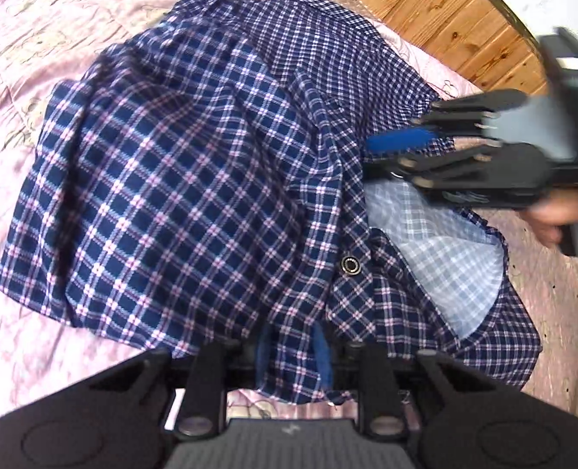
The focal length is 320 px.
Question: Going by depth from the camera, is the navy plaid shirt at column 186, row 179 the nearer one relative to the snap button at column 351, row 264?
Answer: yes

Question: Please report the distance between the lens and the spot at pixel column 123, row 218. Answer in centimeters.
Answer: about 11cm

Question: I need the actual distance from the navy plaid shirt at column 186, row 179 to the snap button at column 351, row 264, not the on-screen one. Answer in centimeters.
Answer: about 11cm

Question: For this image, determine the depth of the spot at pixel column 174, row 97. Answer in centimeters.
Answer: about 15cm

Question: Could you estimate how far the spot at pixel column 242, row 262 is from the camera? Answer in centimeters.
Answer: about 14cm

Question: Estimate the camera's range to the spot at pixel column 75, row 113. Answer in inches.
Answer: about 4in

